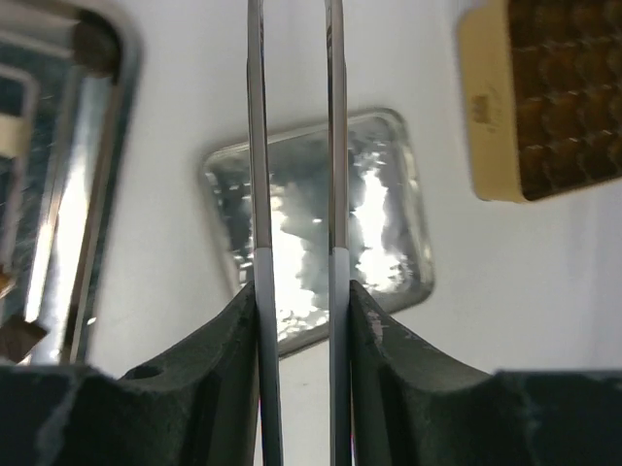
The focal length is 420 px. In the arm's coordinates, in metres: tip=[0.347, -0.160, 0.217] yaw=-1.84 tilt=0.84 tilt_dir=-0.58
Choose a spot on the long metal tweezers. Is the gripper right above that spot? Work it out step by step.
Long metal tweezers: at (261, 285)
Where the gripper would land: (224, 236)
Error right in the image ≈ -0.020 m, after correcting for the viewing angle (in raw pixels, the point is right of the landing spot)
Error up in the image ≈ 0.006 m, after correcting for the viewing angle (in raw pixels, the point is below the landing spot)
Image right, in the arm's axes = (cos(yaw), sin(yaw)) = (cos(-1.84), sin(-1.84)) = (-0.266, -0.964)
Image up, in the arm's axes = (-sin(yaw), cos(yaw)) = (0.964, -0.266)
Move = error right × image right + error up × image up = -0.020 × (-0.266, -0.964) + 0.006 × (0.964, -0.266) = (0.011, 0.018) m
New position = tip + move = (0.347, -0.160) + (0.011, 0.018) = (0.358, -0.142) m
Distance to move = √(0.011² + 0.018²) = 0.021 m
Lined up (within 0.02 m)? 0.021 ≥ 0.02, so no
